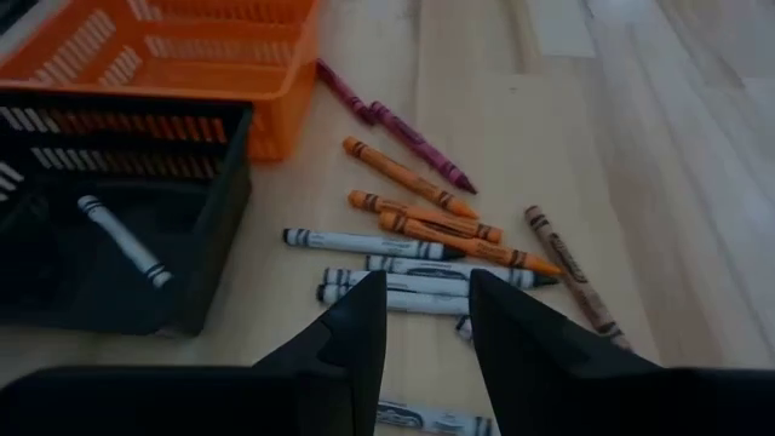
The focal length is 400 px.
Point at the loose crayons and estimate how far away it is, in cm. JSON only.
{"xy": [423, 248], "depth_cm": 19.4}
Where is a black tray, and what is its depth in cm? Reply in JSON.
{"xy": [73, 262], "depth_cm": 19.5}
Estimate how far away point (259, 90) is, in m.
0.270
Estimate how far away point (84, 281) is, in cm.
18.9
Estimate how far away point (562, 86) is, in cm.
27.6
